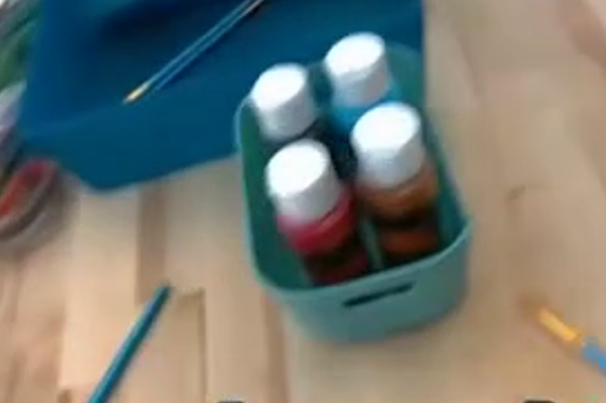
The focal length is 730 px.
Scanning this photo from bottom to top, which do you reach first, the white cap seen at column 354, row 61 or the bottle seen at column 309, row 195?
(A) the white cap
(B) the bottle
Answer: B
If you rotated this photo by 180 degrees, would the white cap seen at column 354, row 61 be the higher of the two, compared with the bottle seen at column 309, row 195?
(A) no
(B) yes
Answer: A
